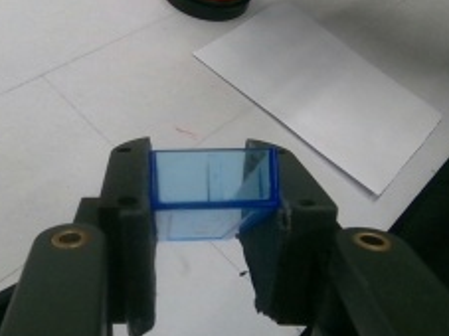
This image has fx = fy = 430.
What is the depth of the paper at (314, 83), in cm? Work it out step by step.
Actual size ~ 14.4 cm
Endpoints: (240, 27), (410, 156)
Size in the image = sqrt((410 - 240)**2 + (156 - 27)**2) = 213 px
Distance = focal length * actual size / size in the image = 430 * 14.4 / 213 = 29.1 cm
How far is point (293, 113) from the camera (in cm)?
27.1
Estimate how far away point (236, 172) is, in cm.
9.9
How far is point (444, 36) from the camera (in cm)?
34.9
